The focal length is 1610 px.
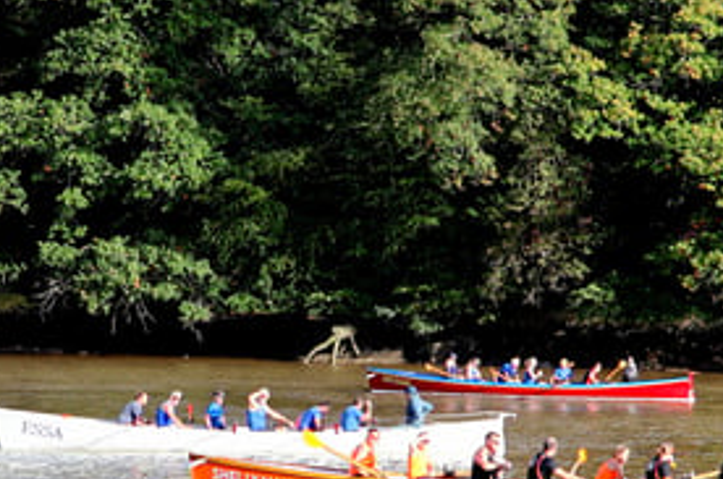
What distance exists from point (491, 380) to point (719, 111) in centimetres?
1283

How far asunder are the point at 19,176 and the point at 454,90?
1793 centimetres

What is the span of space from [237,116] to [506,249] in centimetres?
1183

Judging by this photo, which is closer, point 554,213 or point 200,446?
point 200,446

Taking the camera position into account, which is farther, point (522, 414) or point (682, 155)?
point (682, 155)

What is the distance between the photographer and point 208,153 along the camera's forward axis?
60106 millimetres

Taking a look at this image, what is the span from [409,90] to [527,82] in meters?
4.30

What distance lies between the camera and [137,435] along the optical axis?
110ft

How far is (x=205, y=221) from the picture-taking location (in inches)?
2385

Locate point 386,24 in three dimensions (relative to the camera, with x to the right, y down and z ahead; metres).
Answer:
(0.92, -7.76, 58.74)

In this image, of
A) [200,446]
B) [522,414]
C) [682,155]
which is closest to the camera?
[200,446]

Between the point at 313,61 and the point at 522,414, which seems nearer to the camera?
the point at 522,414

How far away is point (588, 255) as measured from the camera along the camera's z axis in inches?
2240

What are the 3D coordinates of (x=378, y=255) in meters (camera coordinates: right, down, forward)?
(0.64, 0.58, 59.18)

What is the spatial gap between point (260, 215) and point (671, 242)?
15141 millimetres

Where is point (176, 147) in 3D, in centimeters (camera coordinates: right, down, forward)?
(-669, -331, 5924)

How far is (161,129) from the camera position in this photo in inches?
2319

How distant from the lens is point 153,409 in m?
42.3

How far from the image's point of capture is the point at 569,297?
5657 centimetres

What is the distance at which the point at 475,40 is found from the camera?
2211 inches

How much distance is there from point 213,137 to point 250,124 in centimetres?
145

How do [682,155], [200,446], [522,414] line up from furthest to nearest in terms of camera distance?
[682,155]
[522,414]
[200,446]

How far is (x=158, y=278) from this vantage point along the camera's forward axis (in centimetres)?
5987
